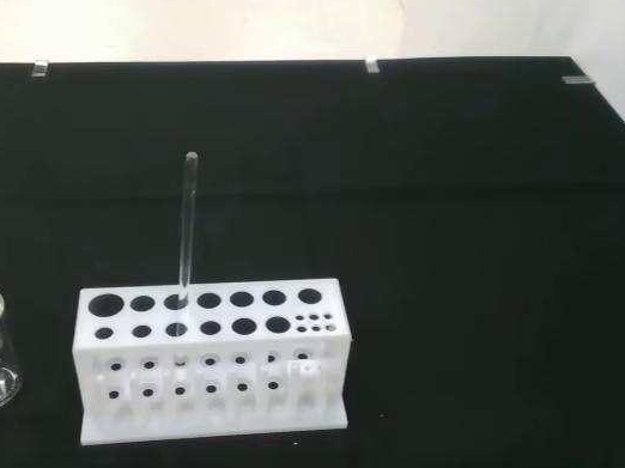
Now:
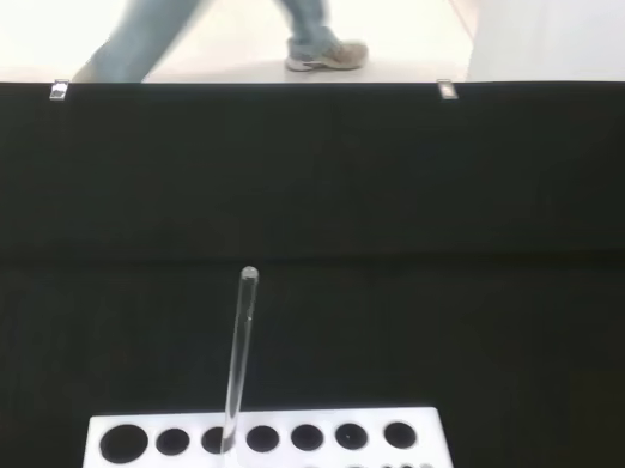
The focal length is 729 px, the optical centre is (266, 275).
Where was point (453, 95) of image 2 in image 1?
[376, 69]
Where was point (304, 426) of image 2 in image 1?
[240, 292]
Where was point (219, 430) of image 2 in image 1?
[176, 296]
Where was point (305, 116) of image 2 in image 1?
[251, 87]
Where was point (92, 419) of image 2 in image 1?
[82, 290]
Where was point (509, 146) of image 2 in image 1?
[419, 108]
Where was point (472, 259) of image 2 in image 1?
[383, 193]
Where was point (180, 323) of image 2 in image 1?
[147, 243]
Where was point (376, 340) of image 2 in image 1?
[303, 252]
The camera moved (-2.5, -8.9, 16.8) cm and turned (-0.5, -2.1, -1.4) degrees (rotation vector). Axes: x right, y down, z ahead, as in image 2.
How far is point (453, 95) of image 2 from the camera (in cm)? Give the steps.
Match in image 1: (376, 69)
Lens distortion: small
Corrected for the turn = (376, 69) rotated by (0.5, 2.1, 1.4) degrees = (409, 64)
Parallax in x = 409 - 453 = -44 px
Pixels from centre = 409 - 266 = 143 px
Depth = (focal length × move right - pixels from centre × move ahead) / parallax = (729 × (-2.5) - 143 × 16.8) / (-44) = (-1822.5 - 2402.4) / (-44) = -4224.9 / (-44) = 96.0 cm
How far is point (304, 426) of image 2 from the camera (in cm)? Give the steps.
Match in image 1: (240, 292)
Lens distortion: small
Corrected for the turn = (240, 292) rotated by (0.5, 2.1, 1.4) degrees = (266, 285)
Parallax in y = 285 - 426 = -141 px
Pixels from centre = 285 - 275 = 10 px
Depth = (focal length × move down - pixels from centre × move ahead) / parallax = (729 × (-8.9) - 10 × 16.8) / (-141) = (-6488.1 - 168) / (-141) = -6656.1 / (-141) = 47.2 cm
